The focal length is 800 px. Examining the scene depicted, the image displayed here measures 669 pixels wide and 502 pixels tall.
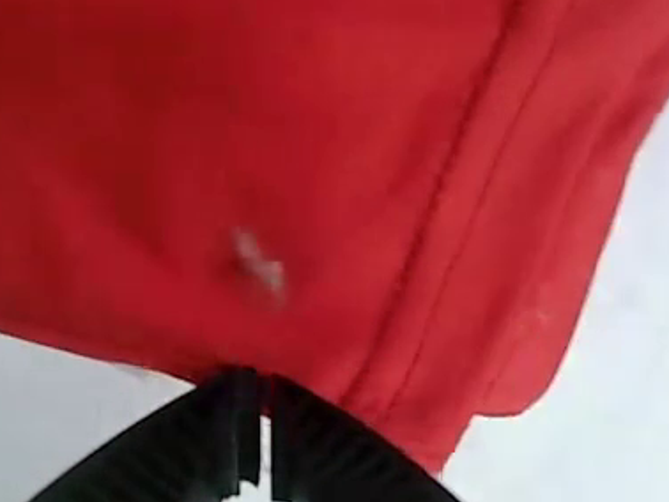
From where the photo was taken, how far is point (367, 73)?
0.444 feet

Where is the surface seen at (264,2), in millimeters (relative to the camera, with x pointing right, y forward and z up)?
(-11, 131, 40)

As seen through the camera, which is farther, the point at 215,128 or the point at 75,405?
the point at 75,405

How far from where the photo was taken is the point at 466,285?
0.497ft

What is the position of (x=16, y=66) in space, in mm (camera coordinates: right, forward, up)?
(-55, 139, 32)

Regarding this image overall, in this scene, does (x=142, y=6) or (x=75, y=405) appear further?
(x=75, y=405)

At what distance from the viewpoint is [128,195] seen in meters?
0.15

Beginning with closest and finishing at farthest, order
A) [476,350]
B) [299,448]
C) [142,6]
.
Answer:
1. [299,448]
2. [142,6]
3. [476,350]

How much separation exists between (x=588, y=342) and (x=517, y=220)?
0.104 ft

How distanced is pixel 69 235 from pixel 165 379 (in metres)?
0.04

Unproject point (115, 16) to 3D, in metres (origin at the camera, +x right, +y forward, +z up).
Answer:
(-0.037, 0.134, 0.039)

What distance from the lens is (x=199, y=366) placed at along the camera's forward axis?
0.16 metres

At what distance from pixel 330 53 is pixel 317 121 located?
1.2cm

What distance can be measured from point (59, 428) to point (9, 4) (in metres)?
0.09

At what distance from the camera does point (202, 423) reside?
114 millimetres

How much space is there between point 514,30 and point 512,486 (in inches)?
3.82

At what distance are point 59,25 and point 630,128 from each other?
99 mm

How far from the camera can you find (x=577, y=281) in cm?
15.3

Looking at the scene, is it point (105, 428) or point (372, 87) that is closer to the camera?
point (372, 87)

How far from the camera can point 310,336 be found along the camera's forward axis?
0.16 metres

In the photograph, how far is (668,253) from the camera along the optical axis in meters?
0.15

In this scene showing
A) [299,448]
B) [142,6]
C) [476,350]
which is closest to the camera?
[299,448]

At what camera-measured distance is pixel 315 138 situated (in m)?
0.14
